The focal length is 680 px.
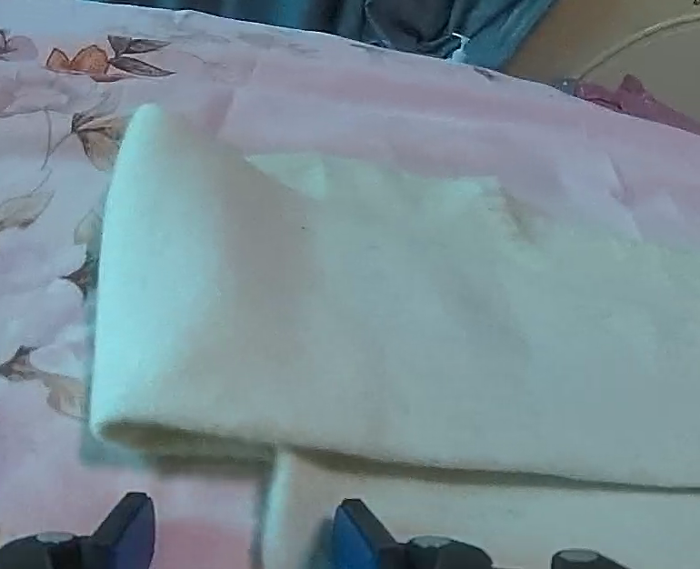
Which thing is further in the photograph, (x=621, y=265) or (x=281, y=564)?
(x=621, y=265)

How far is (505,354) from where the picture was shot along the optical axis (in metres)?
0.236

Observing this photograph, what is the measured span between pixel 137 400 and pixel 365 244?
11.6 cm

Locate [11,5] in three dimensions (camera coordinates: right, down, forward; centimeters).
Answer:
(-22.6, -20.1, 40.1)

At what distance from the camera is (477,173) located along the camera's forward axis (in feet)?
1.183

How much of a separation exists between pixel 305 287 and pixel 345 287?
0.054 ft

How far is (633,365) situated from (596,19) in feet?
5.194

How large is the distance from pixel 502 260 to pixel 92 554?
229 millimetres

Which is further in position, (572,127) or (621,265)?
(572,127)

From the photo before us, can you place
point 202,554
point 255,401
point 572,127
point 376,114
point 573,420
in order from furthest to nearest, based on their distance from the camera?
point 572,127 > point 376,114 > point 573,420 > point 255,401 > point 202,554

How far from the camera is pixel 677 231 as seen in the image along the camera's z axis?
401 millimetres

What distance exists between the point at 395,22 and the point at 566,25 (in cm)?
44.6

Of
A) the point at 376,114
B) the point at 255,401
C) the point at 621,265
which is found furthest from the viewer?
the point at 376,114

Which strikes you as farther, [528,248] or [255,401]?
[528,248]

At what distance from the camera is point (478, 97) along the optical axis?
0.460 meters

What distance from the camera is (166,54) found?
36.6cm

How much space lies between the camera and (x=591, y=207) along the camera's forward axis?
37.8cm

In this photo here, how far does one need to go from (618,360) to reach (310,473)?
0.497ft

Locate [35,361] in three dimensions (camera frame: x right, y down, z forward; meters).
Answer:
(-0.091, 0.021, 0.180)

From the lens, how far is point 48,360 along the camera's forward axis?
18.2cm

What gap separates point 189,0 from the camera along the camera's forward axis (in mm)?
1439

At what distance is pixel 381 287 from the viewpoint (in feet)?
0.772

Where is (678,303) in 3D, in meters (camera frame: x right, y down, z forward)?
(0.170, 0.006, 0.321)
